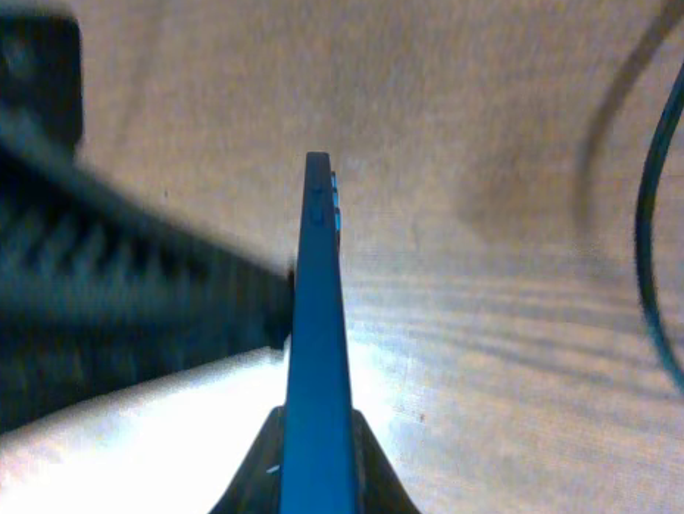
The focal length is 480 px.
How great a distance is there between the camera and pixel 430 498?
232 millimetres

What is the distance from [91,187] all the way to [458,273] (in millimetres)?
157

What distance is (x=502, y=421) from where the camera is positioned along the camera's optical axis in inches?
8.05

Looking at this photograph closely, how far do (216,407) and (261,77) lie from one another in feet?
0.693

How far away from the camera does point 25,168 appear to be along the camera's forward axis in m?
0.081

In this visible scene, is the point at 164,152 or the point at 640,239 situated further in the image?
the point at 164,152

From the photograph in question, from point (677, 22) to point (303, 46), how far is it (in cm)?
15.2

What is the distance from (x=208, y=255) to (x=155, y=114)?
0.870 ft

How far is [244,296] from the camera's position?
0.255 ft

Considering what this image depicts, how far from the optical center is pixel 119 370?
0.068 meters

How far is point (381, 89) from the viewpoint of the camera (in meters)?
0.214

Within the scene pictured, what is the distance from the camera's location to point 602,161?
0.169m

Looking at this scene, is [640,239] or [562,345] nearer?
[640,239]

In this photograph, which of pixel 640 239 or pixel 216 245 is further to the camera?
pixel 640 239

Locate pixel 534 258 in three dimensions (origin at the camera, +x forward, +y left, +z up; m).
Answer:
(0.187, -0.074, -0.001)

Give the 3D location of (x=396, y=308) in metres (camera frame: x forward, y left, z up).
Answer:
(0.226, -0.025, -0.024)

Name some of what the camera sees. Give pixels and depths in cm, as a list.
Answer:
- phone (318, 287): 8.4 cm

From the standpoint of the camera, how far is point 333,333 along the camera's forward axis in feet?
0.246
